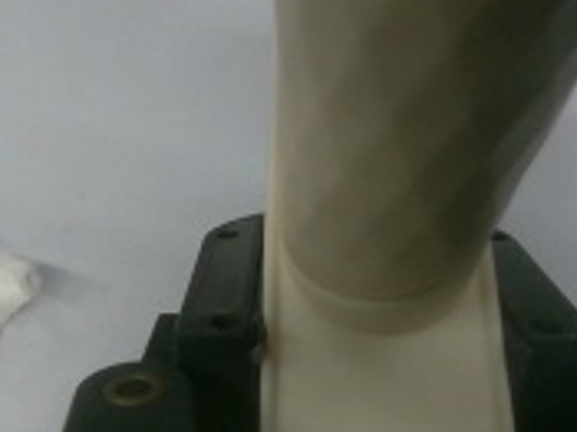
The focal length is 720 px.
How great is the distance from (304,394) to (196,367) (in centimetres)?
1.2

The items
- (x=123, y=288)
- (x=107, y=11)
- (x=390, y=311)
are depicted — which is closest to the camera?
(x=390, y=311)

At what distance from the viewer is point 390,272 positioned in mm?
76

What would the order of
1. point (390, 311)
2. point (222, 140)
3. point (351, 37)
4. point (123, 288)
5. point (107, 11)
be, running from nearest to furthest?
point (351, 37), point (390, 311), point (123, 288), point (222, 140), point (107, 11)

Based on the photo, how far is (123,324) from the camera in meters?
0.175

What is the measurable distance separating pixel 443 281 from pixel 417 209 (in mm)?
16

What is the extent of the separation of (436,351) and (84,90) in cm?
16.3

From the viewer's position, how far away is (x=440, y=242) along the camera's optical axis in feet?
0.233

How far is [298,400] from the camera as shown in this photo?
7.8 cm

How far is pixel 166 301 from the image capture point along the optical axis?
0.583 feet

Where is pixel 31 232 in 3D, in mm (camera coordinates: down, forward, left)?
(4, 190, 68)

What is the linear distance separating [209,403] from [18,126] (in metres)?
0.153

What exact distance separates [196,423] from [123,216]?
0.411 feet

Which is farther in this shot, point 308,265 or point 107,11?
point 107,11

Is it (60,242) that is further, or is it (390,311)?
(60,242)

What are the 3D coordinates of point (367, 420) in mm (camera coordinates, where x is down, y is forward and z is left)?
(22, 76, -8)

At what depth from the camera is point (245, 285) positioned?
8.8cm

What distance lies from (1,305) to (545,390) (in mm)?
141

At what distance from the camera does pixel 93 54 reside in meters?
0.221

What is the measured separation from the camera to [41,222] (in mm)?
191

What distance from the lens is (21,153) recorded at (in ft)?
0.667

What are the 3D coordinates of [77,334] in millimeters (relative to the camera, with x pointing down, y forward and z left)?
(29, 175, 52)

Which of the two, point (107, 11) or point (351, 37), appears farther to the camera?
point (107, 11)
